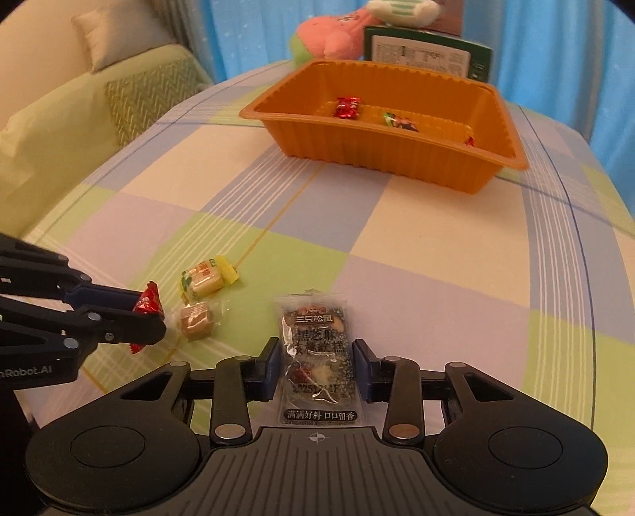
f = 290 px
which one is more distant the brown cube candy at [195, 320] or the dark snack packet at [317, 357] brown cube candy
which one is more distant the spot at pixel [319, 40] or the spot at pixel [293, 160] spot at pixel [319, 40]
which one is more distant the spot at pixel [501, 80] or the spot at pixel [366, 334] spot at pixel [501, 80]
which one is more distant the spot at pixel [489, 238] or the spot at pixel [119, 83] spot at pixel [119, 83]
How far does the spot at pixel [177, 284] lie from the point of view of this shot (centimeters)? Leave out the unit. 20.7
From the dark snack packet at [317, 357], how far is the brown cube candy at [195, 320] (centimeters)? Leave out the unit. 8.9
